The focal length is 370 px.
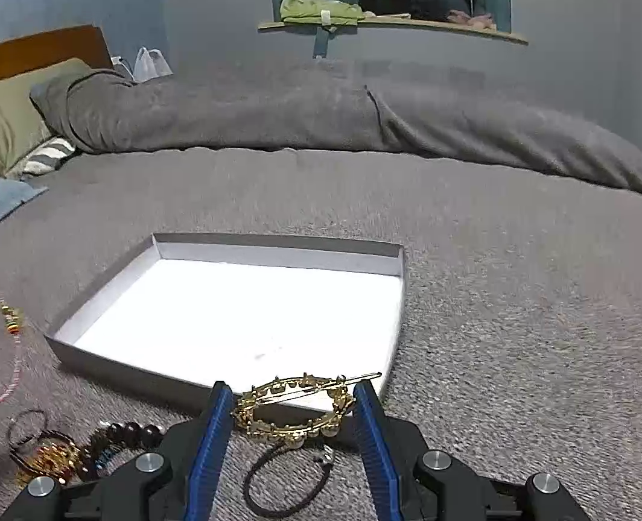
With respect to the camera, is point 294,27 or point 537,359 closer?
point 537,359

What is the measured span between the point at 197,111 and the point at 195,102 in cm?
8.5

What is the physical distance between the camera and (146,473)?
2.58 inches

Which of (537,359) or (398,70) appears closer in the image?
(537,359)

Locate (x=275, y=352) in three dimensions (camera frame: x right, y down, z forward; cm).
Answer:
(-3.5, 7.2, 28.2)

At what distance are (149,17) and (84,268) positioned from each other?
226.3 centimetres

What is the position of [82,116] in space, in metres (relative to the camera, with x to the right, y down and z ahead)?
(-0.734, -0.484, 0.935)

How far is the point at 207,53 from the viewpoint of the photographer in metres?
2.128

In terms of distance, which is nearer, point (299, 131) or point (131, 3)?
point (299, 131)

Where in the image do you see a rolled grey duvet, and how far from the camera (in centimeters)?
[355, 112], 72.3 centimeters

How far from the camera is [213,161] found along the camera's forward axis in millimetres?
722

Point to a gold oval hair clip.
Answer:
[282, 433]

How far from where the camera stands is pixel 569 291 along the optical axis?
1.057 ft

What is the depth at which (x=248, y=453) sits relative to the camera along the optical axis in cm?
20.5

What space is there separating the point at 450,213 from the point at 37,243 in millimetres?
659

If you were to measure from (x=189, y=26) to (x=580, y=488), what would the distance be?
2.750 m

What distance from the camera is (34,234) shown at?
53.7 centimetres

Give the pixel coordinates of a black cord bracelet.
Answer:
[282,486]

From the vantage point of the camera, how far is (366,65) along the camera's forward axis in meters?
1.144

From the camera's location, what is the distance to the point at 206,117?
820 mm
